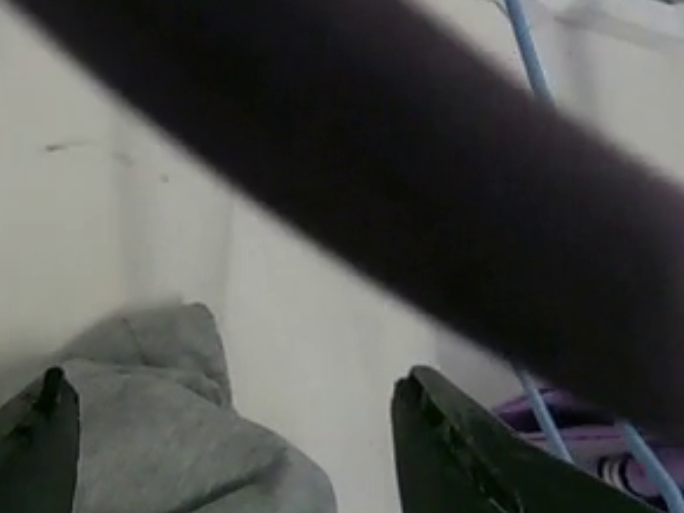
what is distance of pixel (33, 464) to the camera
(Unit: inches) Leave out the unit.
4
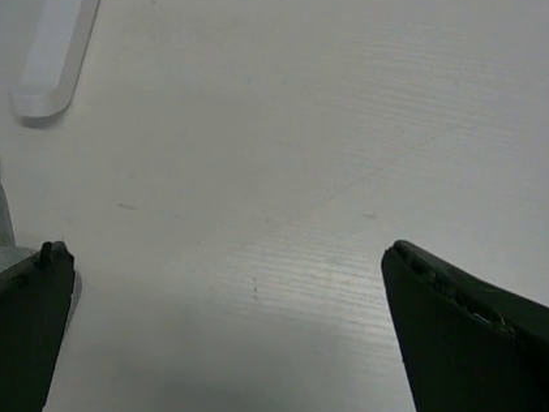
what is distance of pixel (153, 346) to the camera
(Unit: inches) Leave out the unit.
12
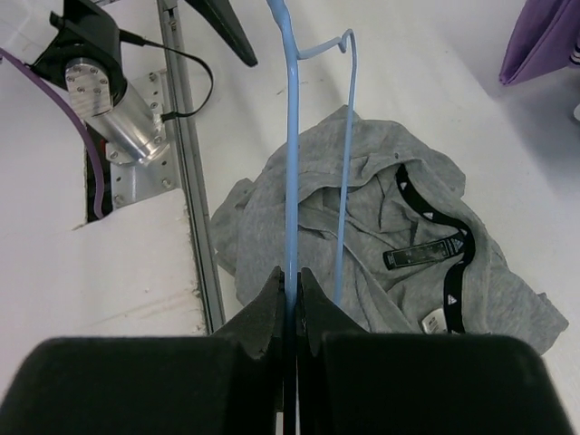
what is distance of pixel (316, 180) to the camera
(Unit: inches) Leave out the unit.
11
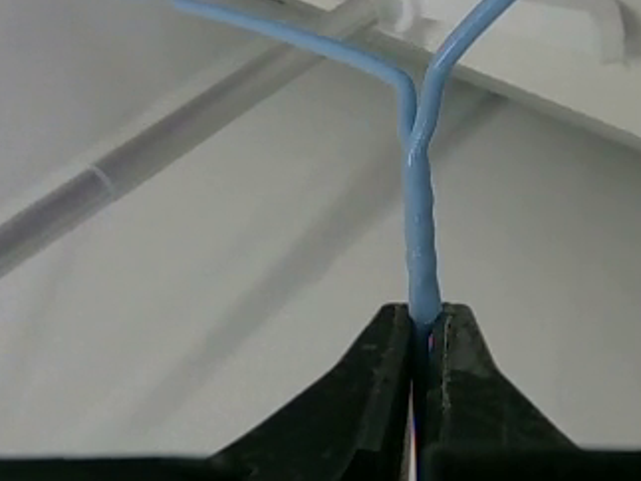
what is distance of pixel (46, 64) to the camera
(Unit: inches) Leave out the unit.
29
